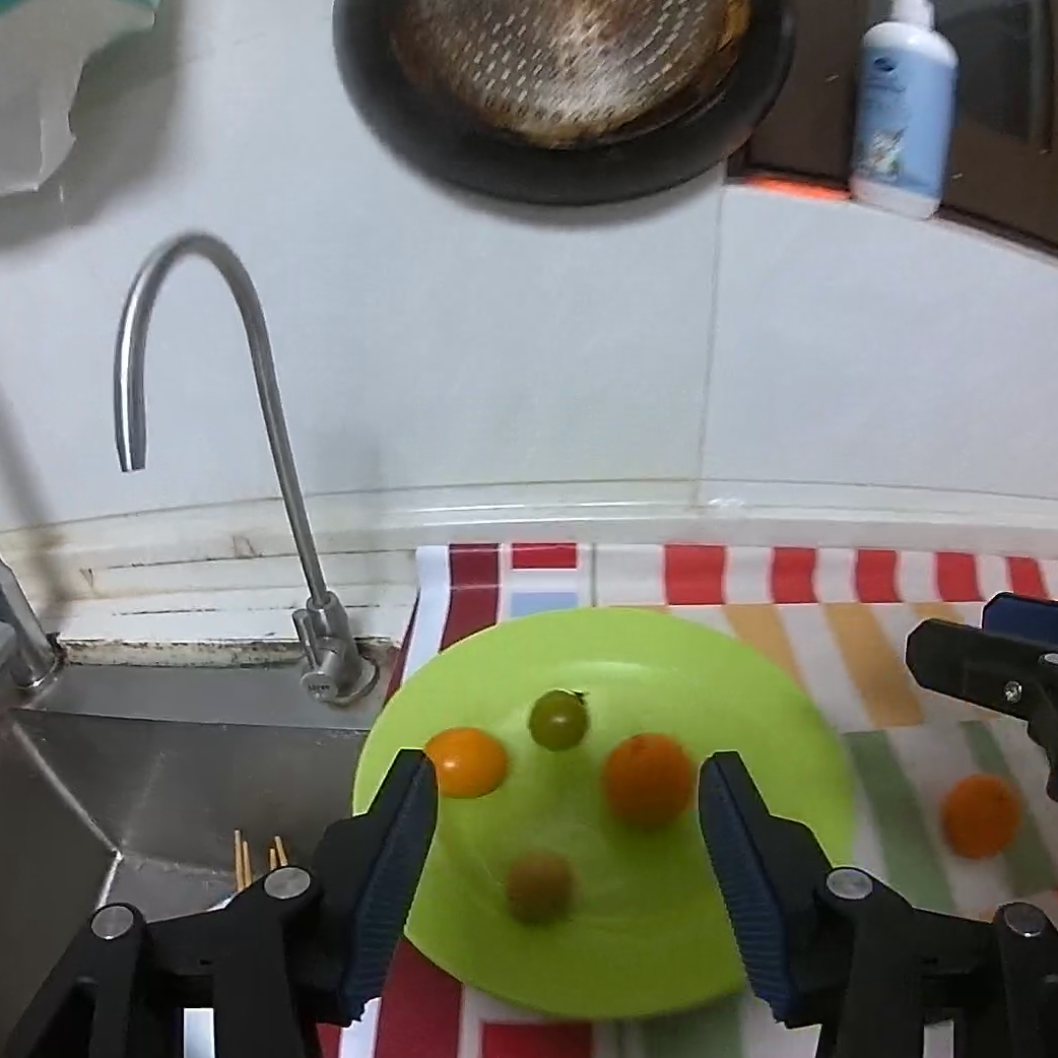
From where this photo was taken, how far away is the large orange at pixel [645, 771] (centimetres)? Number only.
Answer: 24.5
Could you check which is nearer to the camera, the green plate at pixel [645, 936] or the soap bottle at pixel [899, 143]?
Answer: green plate
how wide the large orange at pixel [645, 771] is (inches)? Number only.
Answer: 1.5
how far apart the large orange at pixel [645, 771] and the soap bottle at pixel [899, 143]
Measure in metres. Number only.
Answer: 0.375
